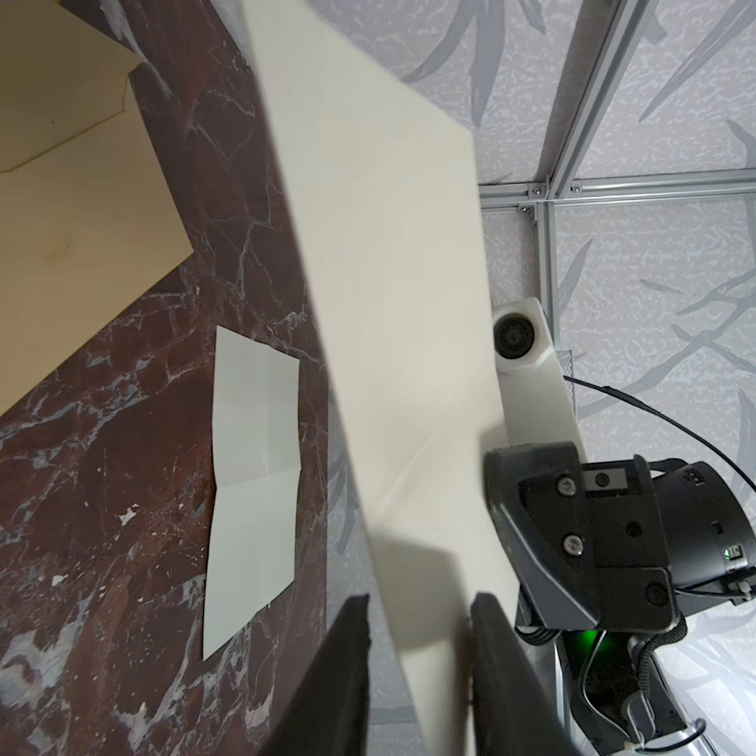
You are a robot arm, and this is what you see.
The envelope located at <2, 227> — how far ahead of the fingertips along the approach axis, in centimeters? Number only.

14.3

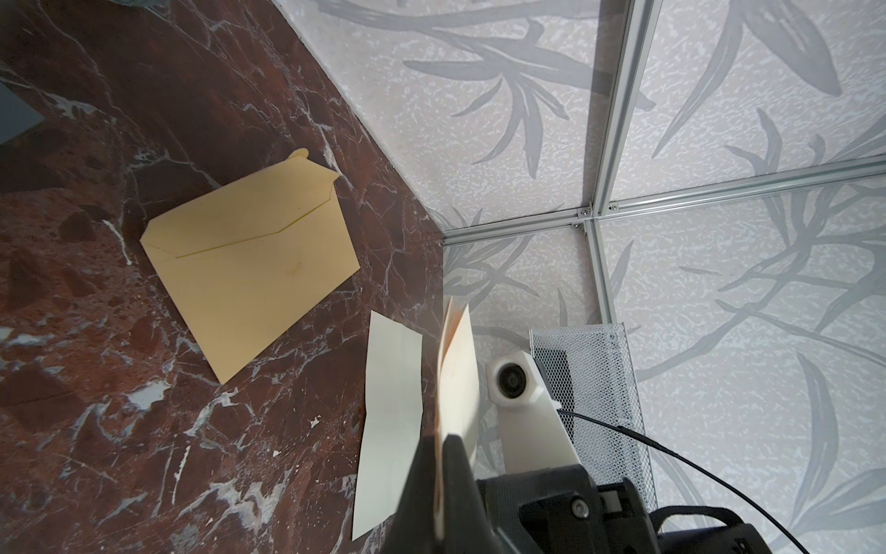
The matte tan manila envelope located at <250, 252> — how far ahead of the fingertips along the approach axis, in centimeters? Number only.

19.3

